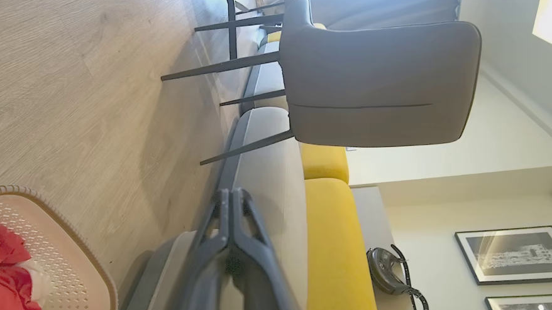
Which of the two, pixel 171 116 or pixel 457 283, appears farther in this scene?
pixel 457 283

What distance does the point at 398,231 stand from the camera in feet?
9.337

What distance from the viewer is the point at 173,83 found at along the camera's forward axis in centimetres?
114.8

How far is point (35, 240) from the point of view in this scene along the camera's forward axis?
1.350ft

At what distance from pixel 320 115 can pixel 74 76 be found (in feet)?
2.512

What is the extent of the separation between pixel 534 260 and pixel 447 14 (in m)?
2.712

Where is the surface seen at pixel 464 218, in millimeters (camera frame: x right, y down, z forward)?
(1615, 547, 2829)

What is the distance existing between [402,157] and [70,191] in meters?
2.976

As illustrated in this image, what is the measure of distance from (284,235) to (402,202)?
219.0 cm

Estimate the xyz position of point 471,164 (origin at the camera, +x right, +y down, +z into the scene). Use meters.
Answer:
(1.679, 0.084, 2.842)

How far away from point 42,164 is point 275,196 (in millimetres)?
875

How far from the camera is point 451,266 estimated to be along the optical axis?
2503 millimetres

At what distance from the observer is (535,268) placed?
236.9 cm

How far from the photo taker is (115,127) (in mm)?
771

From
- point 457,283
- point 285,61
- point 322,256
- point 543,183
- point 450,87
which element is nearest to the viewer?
point 450,87

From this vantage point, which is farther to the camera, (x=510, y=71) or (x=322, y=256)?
(x=510, y=71)

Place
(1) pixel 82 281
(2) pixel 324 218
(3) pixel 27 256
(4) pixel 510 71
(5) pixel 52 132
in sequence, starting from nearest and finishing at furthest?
(3) pixel 27 256 < (1) pixel 82 281 < (5) pixel 52 132 < (2) pixel 324 218 < (4) pixel 510 71

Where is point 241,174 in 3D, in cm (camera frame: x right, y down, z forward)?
(-16.1, 9.1, 141.6)

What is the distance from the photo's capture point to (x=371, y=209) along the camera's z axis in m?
2.649

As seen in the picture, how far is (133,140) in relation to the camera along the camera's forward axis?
2.768ft

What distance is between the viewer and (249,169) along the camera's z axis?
1442mm

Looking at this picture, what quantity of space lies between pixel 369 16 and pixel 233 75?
91.26 inches

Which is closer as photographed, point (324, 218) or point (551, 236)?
point (324, 218)
